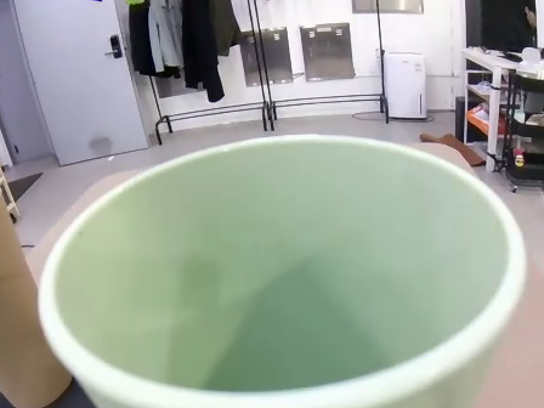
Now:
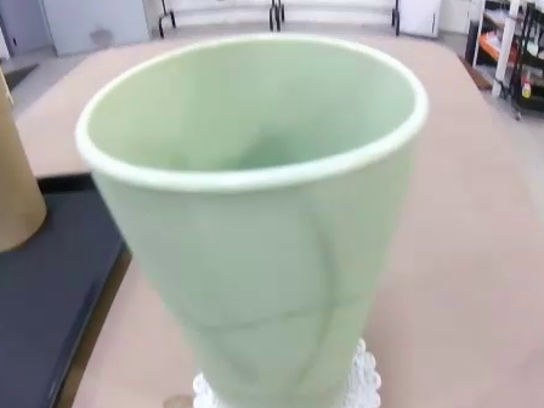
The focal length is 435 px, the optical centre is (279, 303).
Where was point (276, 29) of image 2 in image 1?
[269, 129]
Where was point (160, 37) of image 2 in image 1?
[158, 143]
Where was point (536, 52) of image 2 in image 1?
[523, 119]
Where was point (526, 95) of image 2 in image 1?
[519, 164]
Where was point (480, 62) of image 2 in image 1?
[471, 138]
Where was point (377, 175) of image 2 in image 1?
moved
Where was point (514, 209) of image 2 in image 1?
out of view
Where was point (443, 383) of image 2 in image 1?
out of view
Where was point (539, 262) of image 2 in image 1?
out of view
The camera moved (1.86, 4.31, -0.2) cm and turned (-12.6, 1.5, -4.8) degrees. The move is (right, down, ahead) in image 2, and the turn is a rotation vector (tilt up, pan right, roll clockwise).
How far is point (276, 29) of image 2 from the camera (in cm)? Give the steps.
Match in image 1: (269, 129)
Lens distortion: too large to triangulate
Depth by eye ~ 321.0 cm
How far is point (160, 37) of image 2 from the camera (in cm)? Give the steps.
Match in image 1: (158, 143)
Lens distortion: too large to triangulate
Depth by eye ~ 333.3 cm
